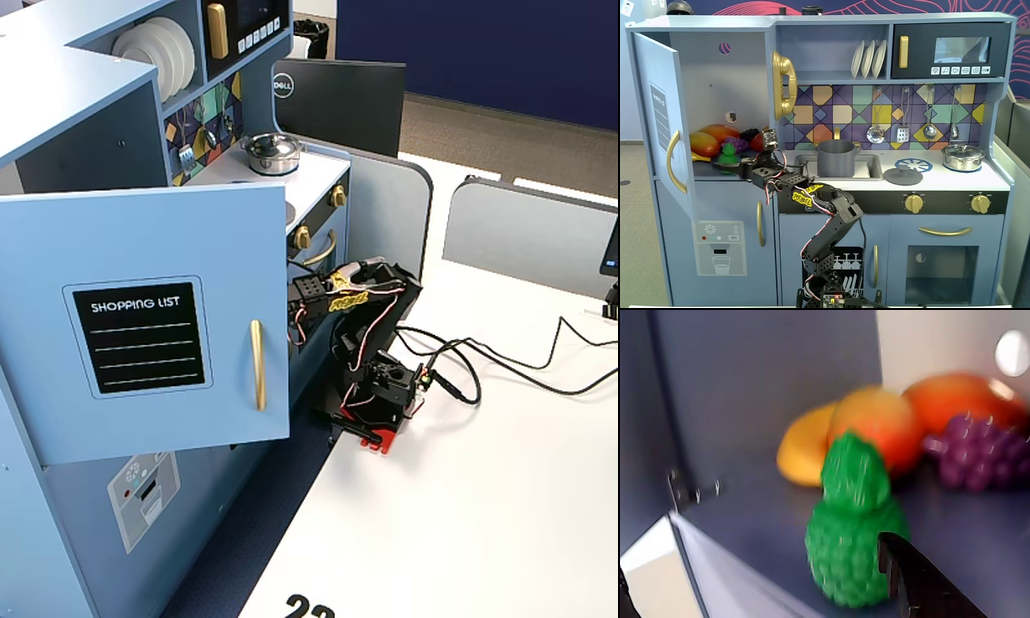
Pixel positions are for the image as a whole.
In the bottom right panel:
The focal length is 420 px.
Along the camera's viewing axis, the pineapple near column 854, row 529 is 0.16 m out.
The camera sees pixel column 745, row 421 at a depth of 0.33 m.
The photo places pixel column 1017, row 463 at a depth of 0.25 m.
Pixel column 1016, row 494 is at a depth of 0.26 m.
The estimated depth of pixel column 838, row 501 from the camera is 0.16 m.
